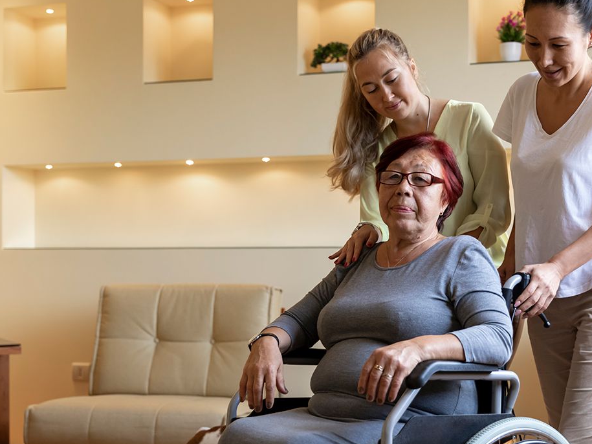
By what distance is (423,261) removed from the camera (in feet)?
6.33

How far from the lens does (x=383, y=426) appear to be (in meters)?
1.56

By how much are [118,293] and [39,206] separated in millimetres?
1358

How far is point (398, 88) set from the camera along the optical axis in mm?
2169

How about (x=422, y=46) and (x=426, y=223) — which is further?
(x=422, y=46)

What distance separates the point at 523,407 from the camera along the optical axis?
4.37 m

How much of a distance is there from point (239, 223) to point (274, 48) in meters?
1.08

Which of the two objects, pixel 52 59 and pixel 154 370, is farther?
pixel 52 59

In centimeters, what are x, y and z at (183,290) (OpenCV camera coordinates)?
(-58, 36, 460)

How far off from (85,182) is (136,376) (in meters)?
1.63

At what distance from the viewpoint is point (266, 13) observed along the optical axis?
4921 millimetres

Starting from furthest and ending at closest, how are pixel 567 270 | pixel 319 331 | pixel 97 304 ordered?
pixel 97 304 > pixel 319 331 > pixel 567 270

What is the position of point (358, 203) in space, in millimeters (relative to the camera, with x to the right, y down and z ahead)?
(365, -107, 5089)

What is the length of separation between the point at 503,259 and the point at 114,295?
300cm

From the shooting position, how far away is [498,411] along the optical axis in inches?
69.6

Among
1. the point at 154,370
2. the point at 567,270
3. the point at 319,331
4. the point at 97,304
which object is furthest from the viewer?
the point at 97,304

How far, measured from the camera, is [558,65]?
177 centimetres

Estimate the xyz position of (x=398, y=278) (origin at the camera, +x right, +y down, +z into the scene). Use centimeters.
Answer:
(23, 12, 192)

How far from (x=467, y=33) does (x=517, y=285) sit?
2.96 m

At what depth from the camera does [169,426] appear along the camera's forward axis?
3.92 meters

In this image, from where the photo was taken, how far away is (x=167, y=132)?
5116 millimetres

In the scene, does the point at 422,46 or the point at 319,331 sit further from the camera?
the point at 422,46

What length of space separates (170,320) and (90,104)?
1.52 meters
